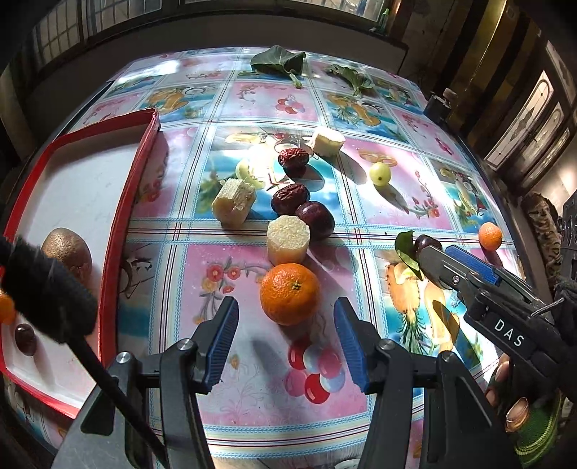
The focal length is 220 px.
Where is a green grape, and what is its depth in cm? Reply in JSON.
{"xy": [379, 174], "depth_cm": 19.6}
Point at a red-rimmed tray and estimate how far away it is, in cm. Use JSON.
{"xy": [124, 202], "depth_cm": 13.1}
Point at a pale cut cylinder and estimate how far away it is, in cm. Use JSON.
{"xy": [287, 240], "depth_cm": 13.4}
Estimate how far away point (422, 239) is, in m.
0.166
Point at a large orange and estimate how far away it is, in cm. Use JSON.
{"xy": [290, 293], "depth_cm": 11.5}
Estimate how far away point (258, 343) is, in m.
0.128
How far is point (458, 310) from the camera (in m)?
0.157
